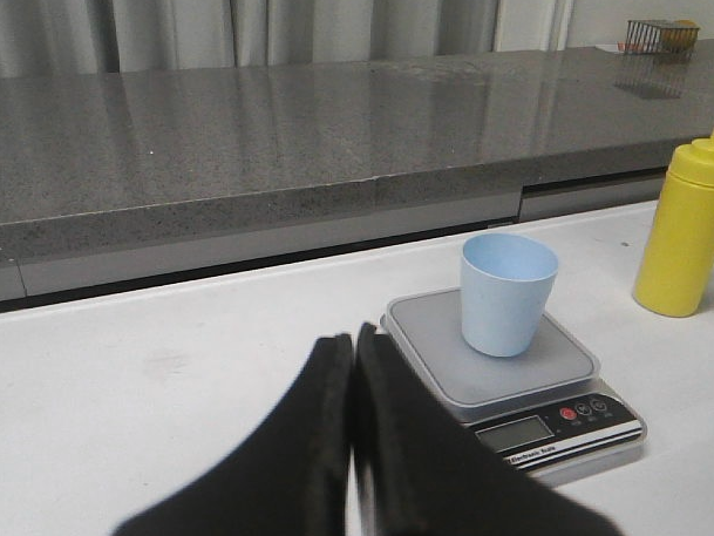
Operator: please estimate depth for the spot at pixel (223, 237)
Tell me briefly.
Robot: The camera is 24.8 in from the spot at pixel (223, 237).
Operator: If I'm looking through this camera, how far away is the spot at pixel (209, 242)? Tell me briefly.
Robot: It's 24.7 in away.
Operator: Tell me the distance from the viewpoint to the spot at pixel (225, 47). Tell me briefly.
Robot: It's about 42.9 in away.
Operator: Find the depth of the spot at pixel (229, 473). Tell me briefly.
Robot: About 2.8 in from the camera.
